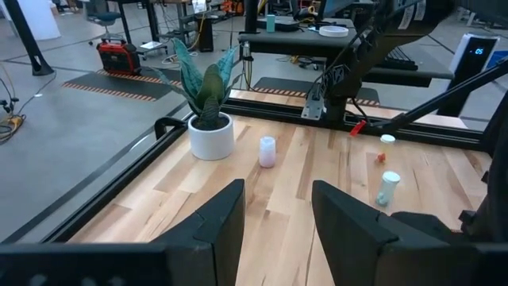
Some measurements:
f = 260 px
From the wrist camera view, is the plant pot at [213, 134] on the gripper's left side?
yes
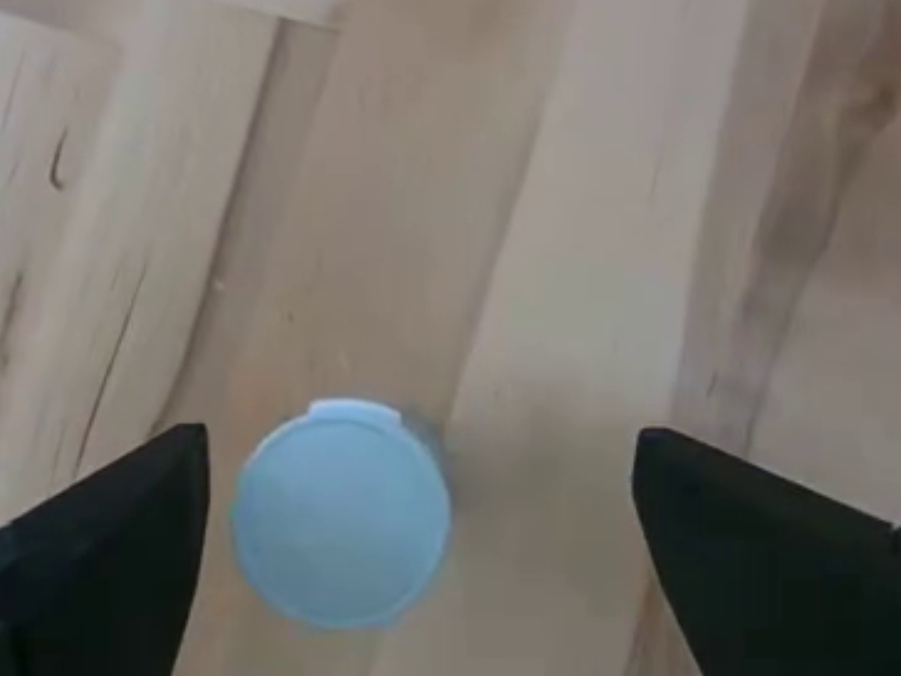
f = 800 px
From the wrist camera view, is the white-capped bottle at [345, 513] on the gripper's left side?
yes
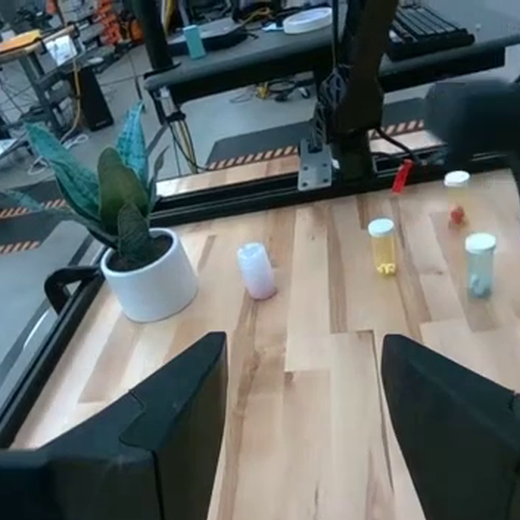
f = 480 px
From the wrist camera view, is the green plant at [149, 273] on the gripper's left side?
yes
